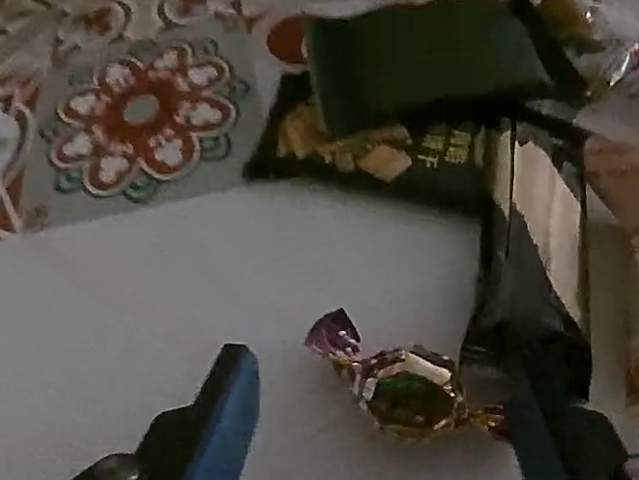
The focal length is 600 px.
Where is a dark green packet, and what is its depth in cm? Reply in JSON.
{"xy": [432, 166], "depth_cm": 18.2}
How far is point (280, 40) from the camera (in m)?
0.238
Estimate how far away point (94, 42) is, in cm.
24.0
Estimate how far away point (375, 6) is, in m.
0.255
